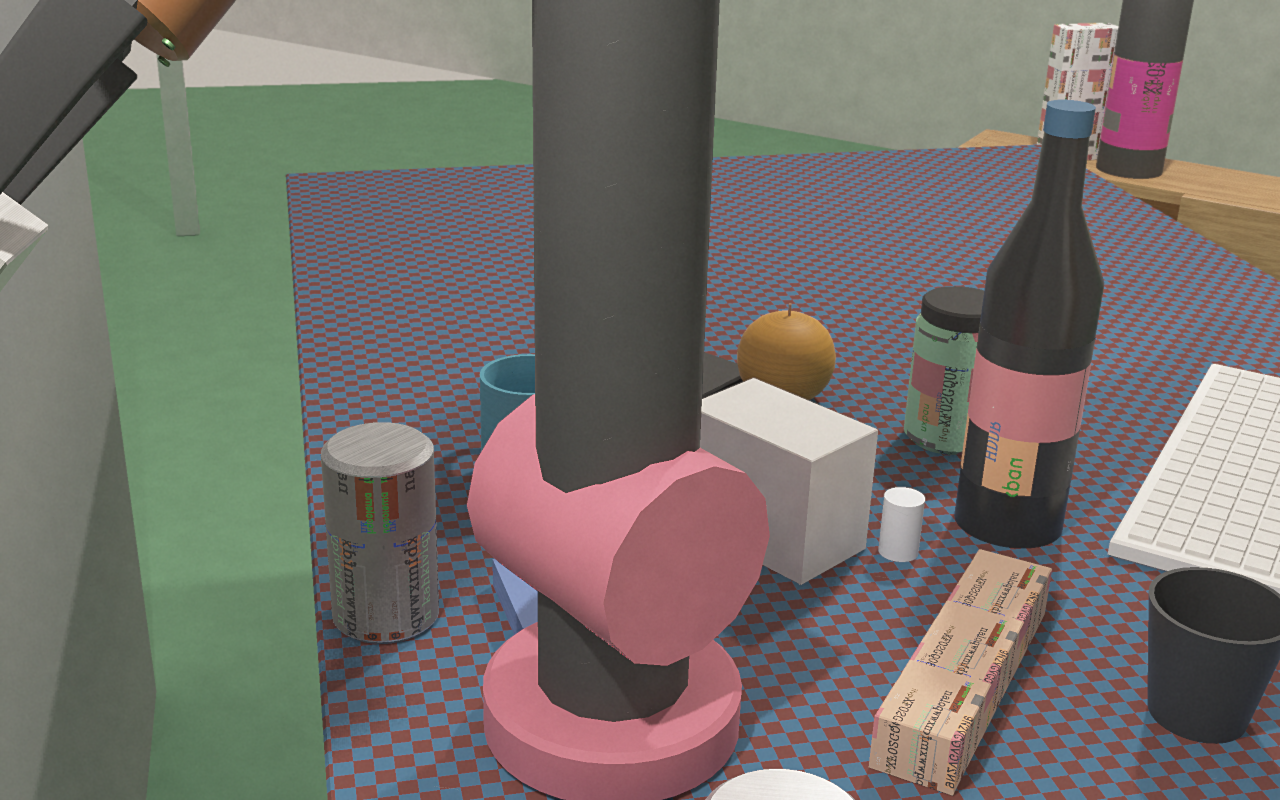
Could you tell me how far apart the box seen at [960, 672] and the cup seen at [1204, 667] really are (mm)? Tell me briefly.
Answer: I get 131 mm.
When you look at this picture and think about how far things are from the camera, which would you say is nearer, the jar seen at [943, 368] or the cup seen at [1204, 667]? Tell me briefly.
Answer: The cup, it seems.
What's the spatial distance between the jar seen at [943, 368] and the can seen at [381, 531] (mm)? Tell me briefly.
Answer: Close to 469 mm.
For this image, is the camera closer to the spot at [1088, 420] or not, when compared with the box seen at [960, 672]? True or false?
Answer: False.
Let me know whether the spot at [165, 678] is farther from the camera than 3000 mm. True or false?
Answer: False.
